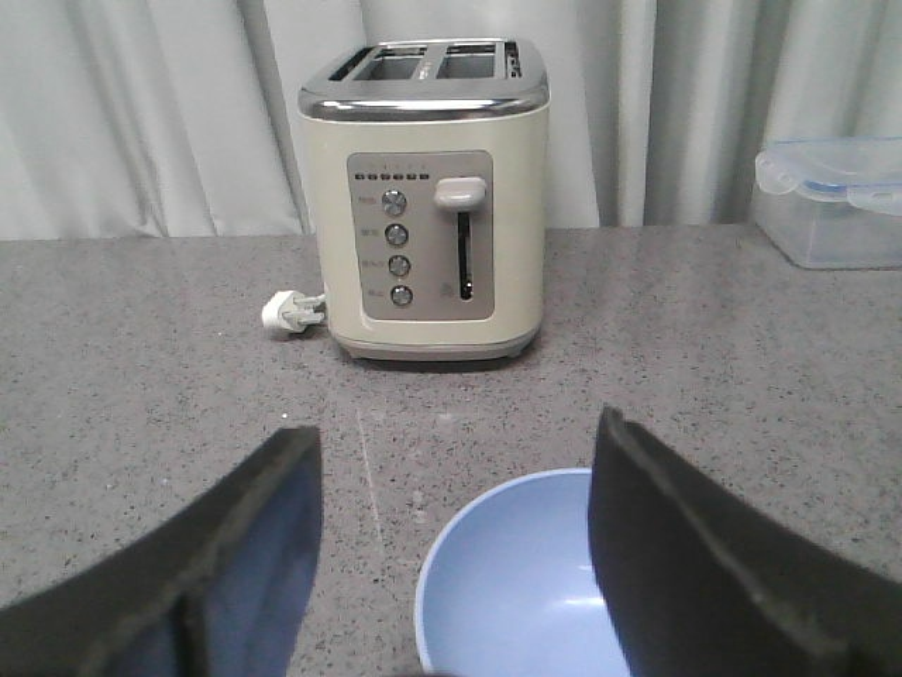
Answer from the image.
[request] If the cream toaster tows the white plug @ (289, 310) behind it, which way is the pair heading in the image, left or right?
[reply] right
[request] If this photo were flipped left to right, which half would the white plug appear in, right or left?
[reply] right
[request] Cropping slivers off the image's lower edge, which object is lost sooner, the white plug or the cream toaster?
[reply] the white plug
